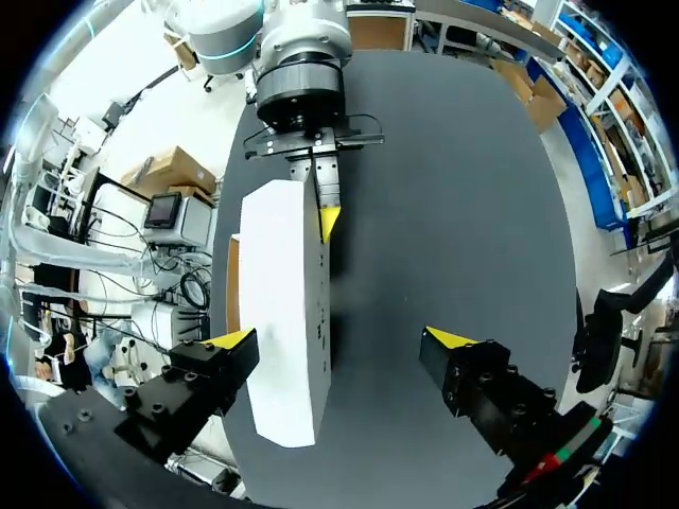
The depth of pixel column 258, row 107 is 5.0 inches.
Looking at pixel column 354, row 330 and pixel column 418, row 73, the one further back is pixel column 418, row 73.
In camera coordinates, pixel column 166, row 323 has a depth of 31.3 inches.
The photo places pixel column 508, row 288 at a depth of 11.0 inches.
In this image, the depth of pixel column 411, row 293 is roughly 11.7 inches.
